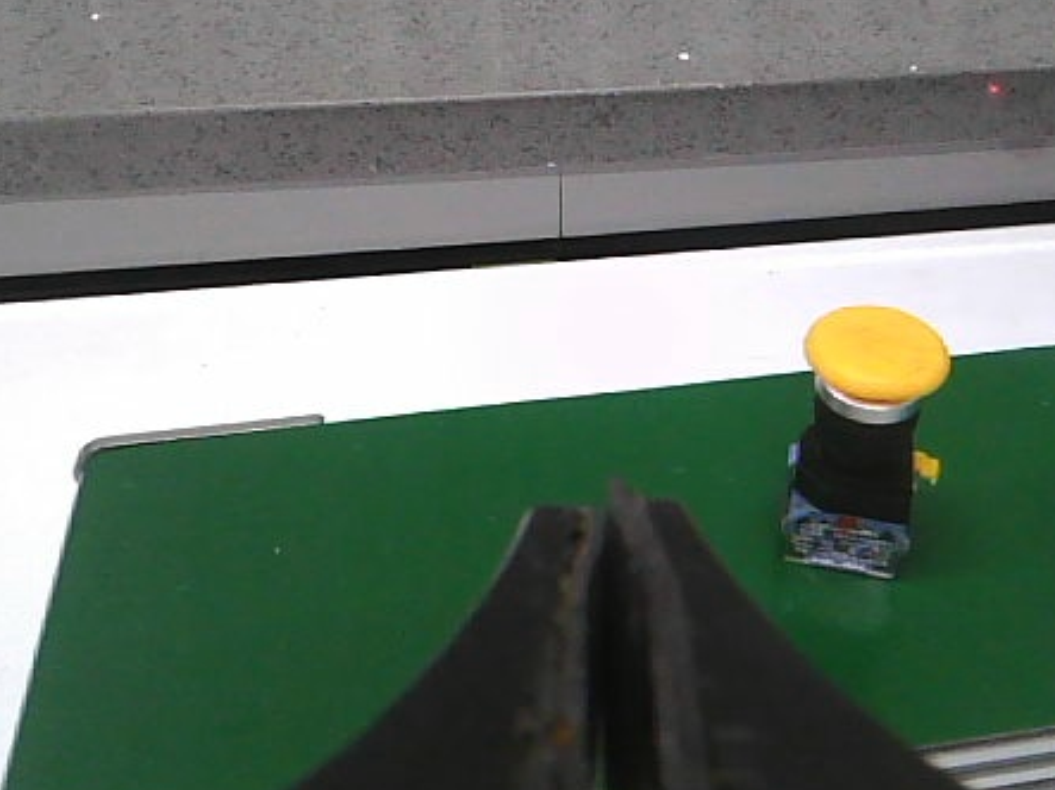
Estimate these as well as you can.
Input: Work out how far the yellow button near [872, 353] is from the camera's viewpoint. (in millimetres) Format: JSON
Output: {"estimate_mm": 314}
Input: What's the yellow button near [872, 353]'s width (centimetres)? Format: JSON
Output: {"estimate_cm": 3.7}
